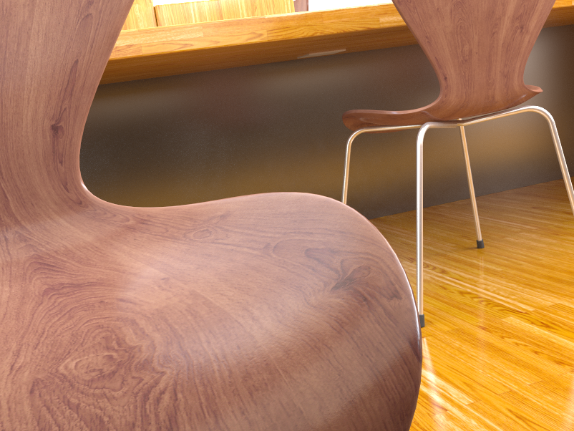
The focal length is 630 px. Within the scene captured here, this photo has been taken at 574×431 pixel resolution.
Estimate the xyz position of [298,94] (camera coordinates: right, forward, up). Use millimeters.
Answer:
(35, 2030, 384)

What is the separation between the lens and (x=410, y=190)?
222 centimetres

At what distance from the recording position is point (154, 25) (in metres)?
2.07

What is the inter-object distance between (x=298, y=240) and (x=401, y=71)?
197cm

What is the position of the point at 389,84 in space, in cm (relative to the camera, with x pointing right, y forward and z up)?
(34, 214, 44)

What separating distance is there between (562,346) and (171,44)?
846 mm

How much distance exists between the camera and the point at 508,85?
123cm

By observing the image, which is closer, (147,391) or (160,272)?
(147,391)

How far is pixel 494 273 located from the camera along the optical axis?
4.73 feet

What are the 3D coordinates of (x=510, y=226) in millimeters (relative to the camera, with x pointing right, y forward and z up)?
(634, 1833, -32)

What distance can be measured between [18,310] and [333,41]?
4.11ft

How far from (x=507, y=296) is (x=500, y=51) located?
475 millimetres

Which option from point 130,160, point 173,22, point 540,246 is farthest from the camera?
point 173,22

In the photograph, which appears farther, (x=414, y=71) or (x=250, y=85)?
(x=414, y=71)

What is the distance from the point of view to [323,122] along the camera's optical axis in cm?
207

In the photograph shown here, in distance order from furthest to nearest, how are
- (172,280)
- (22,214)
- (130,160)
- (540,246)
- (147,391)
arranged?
(130,160) > (540,246) > (22,214) > (172,280) > (147,391)

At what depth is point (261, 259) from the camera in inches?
11.2

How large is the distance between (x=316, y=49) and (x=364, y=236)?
1.48 metres

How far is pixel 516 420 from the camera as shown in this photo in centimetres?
84

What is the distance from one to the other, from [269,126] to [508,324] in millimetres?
1082

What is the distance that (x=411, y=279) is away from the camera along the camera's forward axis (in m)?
1.47

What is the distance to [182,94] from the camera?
1.90 m

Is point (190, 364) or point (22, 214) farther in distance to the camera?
point (22, 214)
